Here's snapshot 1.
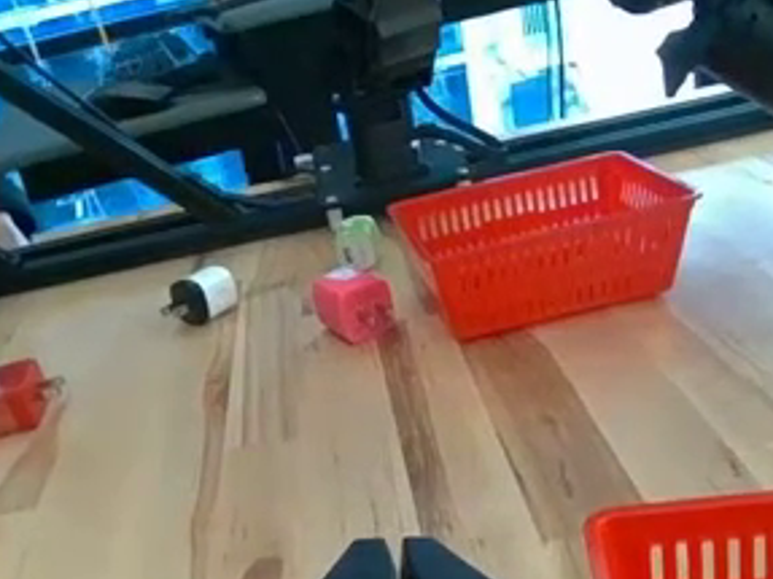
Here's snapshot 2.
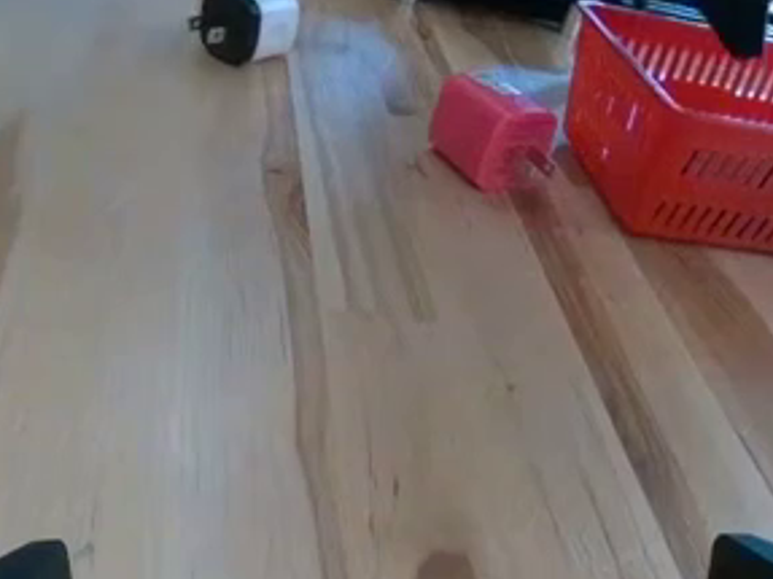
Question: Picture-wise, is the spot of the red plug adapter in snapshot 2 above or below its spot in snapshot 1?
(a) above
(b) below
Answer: a

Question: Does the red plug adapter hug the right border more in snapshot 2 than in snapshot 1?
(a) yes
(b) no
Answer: a

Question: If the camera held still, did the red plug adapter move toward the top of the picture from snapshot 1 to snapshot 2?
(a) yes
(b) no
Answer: a

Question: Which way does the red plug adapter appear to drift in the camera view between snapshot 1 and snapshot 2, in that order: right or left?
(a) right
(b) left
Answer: a

